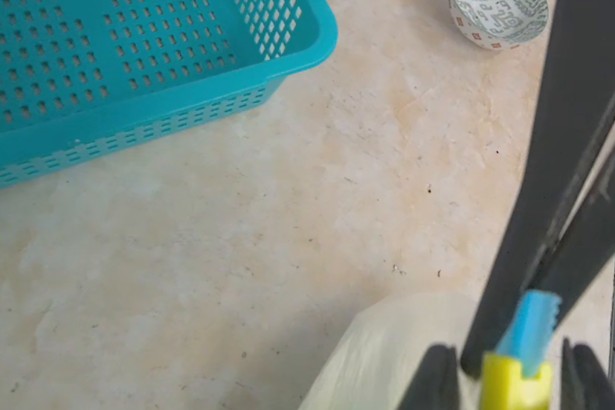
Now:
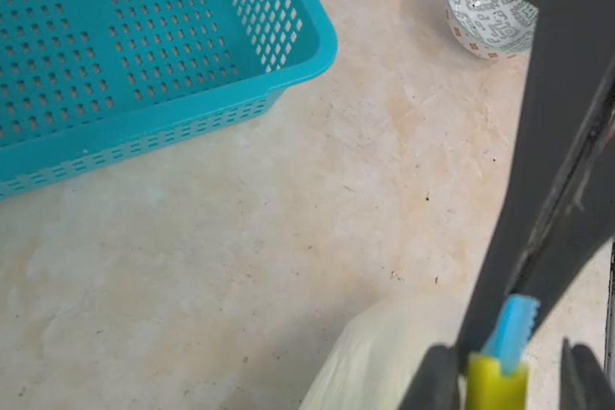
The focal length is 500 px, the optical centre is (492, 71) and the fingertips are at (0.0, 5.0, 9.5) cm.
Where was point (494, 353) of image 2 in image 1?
[512, 352]
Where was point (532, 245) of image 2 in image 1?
[551, 238]
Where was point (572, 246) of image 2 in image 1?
[595, 239]
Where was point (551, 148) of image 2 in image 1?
[573, 133]
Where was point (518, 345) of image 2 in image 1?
[540, 344]
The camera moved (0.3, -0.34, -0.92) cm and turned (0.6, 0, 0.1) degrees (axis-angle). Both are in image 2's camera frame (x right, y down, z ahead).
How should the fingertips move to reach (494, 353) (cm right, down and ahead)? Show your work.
Same point in image 1: (512, 352)
Lens distortion: small
Without the rotation = (512, 352) rotated by (-0.6, 0, -0.1) degrees = (513, 359)
Disparity in x = 513 - 494 = 19 px
Pixels from centre = 513 - 492 = 21 px
Depth = (focal length * move right - pixels from centre * move ahead) / disparity = (500 * 0.3 - 21 * (-0.92)) / 19 = (150 - (-19.32)) / 19 = 169.32 / 19 = 8.9 cm
Right of the camera ≈ 0.0 cm
Down from the camera ≈ 4.7 cm
From the fingertips = (right, down, depth) - fingertips = (0.0, 4.7, 8.9) - (0.0, 5.0, 9.5) = (0.0, -0.3, -0.6) cm
Between the fingers? yes
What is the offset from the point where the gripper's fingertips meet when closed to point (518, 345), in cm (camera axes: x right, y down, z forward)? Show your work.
Same point in image 1: (540, 344)
Lens distortion: small
Without the rotation = (540, 344) rotated by (-0.6, 0, -0.1) degrees = (541, 351)
Disparity in x = 541 - 518 = 23 px
Pixels from centre = 541 - 492 = 49 px
Depth = (focal length * move right - pixels from centre * move ahead) / disparity = (500 * 0.3 - 49 * (-0.92)) / 23 = (150 - (-45.08)) / 23 = 195.08 / 23 = 8.5 cm
Right of the camera ≈ 0.4 cm
Down from the camera ≈ 4.3 cm
From the fingertips = (right, down, depth) - fingertips = (0.4, 4.3, 8.5) - (0.0, 5.0, 9.5) = (0.4, -0.7, -1.0) cm
Between the fingers? maybe
